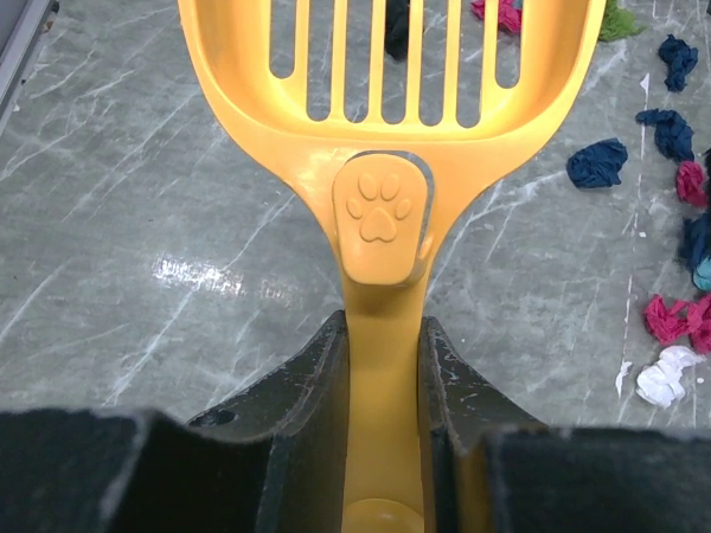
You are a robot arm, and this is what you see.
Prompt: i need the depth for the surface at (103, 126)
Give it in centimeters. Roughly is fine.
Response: about 39 centimeters

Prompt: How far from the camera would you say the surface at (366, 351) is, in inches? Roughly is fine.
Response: about 5 inches

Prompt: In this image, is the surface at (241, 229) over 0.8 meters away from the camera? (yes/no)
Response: no

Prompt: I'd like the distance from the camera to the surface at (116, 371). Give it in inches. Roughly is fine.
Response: about 14 inches

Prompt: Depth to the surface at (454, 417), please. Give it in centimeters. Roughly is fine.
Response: about 8 centimeters

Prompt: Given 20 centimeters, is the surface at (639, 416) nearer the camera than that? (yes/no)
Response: no

